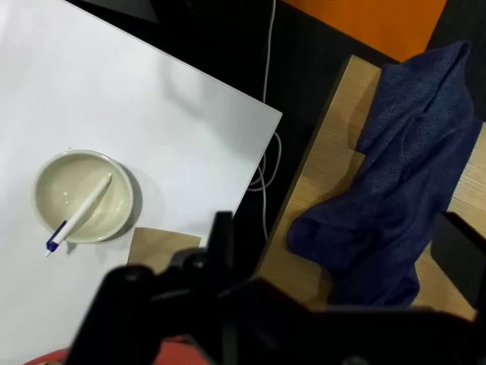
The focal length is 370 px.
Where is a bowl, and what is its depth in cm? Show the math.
Location: (71, 174)
Endpoints: (82, 150), (82, 243)
Span in pixels = 243 - 150 = 93 px
Physical span ≈ 13.2 cm
Distance = focal length · physical span / span in pixels = 370 · 13.2 / 93 = 52.5 cm
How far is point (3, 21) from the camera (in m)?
0.512
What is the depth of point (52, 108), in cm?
54.2
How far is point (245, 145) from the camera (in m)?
0.611
